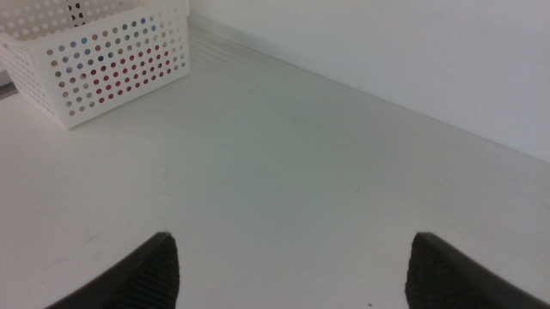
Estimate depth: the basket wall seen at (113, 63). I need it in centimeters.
The basket wall seen at (113, 63) sits about 57.3 cm away.
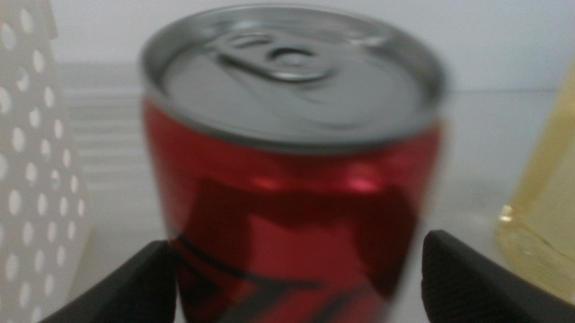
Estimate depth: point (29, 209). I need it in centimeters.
Point (29, 209) sits about 15.9 cm away.
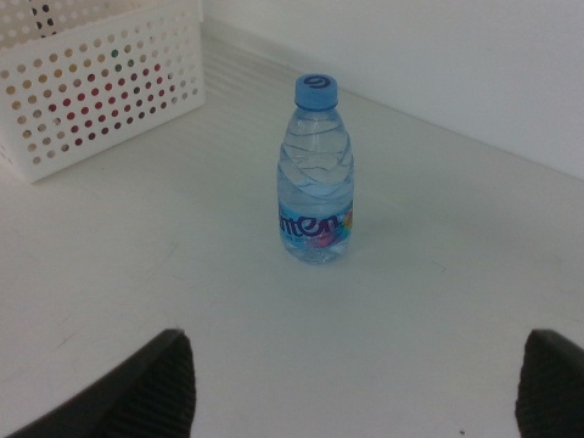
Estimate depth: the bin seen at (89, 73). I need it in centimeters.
The bin seen at (89, 73) sits about 57.0 cm away.
